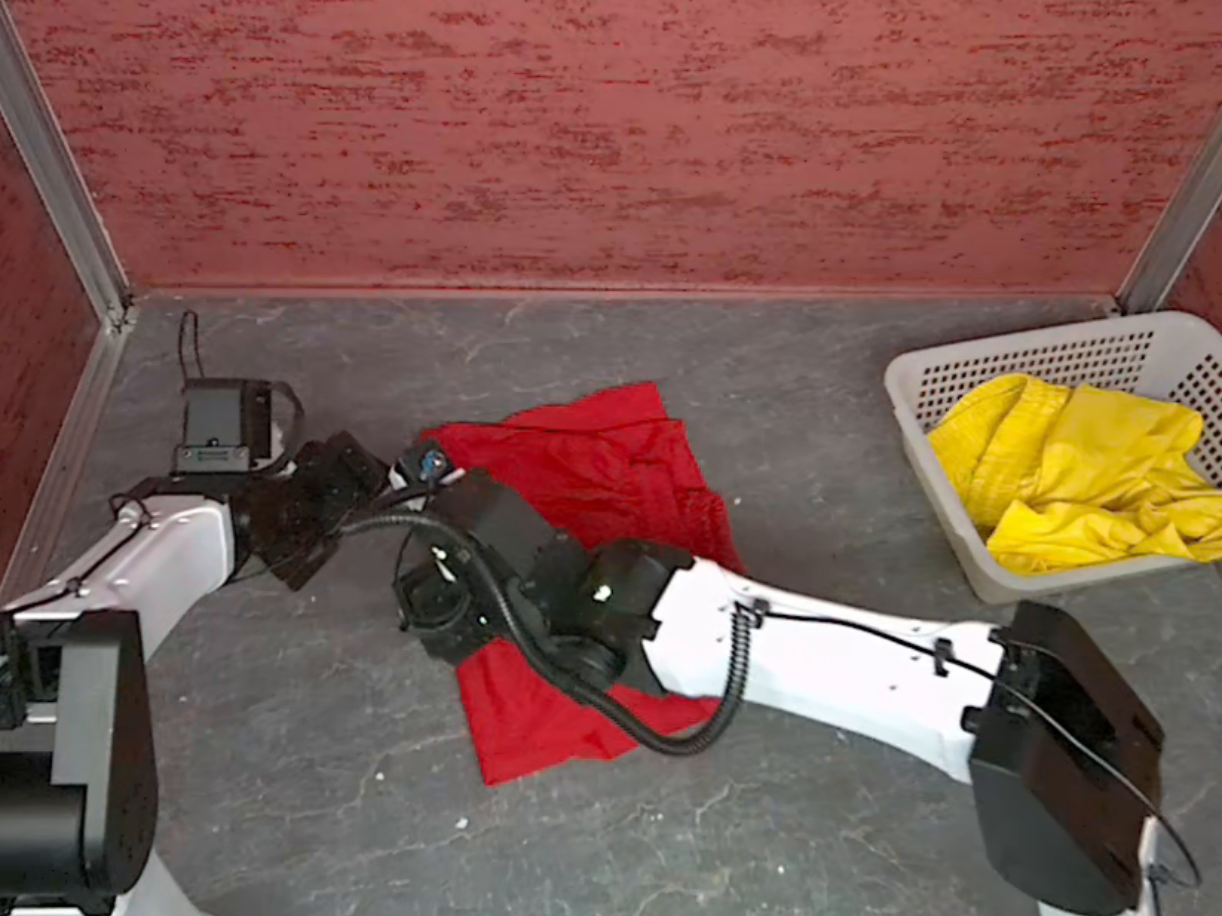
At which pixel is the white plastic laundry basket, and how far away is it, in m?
(1176, 362), 1.094 m
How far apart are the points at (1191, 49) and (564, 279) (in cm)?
67.8
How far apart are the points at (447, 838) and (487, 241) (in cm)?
64.5
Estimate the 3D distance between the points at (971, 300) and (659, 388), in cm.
39.7
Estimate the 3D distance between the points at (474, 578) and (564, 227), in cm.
63.7
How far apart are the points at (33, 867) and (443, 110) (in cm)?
79.1
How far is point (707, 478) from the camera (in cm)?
108.2
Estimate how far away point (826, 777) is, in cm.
89.3
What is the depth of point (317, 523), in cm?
85.9
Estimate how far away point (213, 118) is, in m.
1.089
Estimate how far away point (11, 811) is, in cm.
46.5
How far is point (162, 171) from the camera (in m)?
1.145
